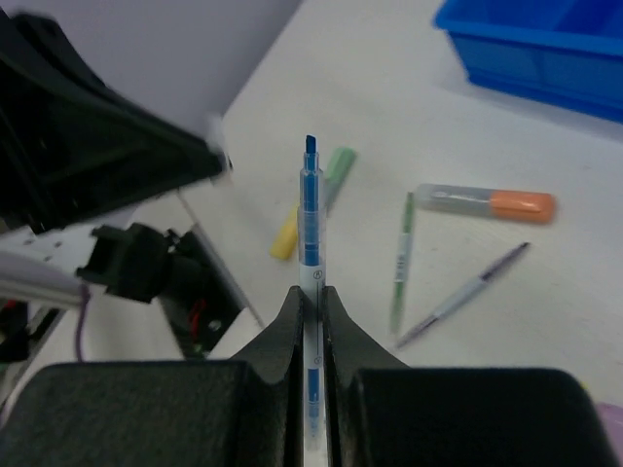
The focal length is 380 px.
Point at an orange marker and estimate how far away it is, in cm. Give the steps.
Position in the image: (524, 206)
Endpoints: (416, 198), (555, 209)
Size in pixels = √((555 − 416)² + (209 − 198)²) = 139 px
Actual size ≈ 11.7 cm
Depth = focal length × actual size / size in pixels = 380 × 11.7 / 139 = 32.0 cm
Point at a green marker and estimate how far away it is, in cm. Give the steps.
Position in the image: (405, 240)
Endpoints: (394, 335), (411, 192)
Size in pixels = √((411 − 394)² + (335 − 192)²) = 144 px
Actual size ≈ 14.0 cm
Depth = focal length × actual size / size in pixels = 380 × 14.0 / 144 = 36.9 cm
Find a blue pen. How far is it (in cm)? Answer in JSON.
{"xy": [312, 213], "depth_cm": 12.3}
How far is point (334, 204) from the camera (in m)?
0.441
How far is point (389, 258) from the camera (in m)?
0.372
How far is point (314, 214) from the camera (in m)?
0.123
